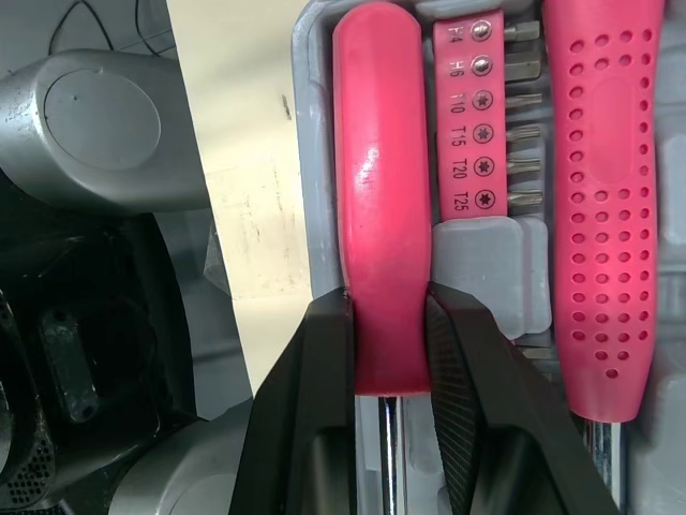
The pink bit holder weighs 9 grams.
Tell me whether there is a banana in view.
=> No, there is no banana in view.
Give me the depth of the spot at pixel (357, 49). Give it in centimeters.
=> 8.9 centimetres
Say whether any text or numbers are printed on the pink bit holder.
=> Yes, the pink bit holder has labels printed on it.
What distance is the spot at pixel (17, 302) from the camera at? Give it in centimeters.
=> 18.2 centimetres
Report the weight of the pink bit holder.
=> 9 grams
What depth does the camera see the pink screwdriver @ (381, 193) at? Give it in centimeters.
=> 8.9 centimetres
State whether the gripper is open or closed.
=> Partly open, around a pink handle
So how far is the spot at pixel (357, 49) from the pink screwdriver @ (381, 193)? Give it in centimeters.
=> 3.1 centimetres
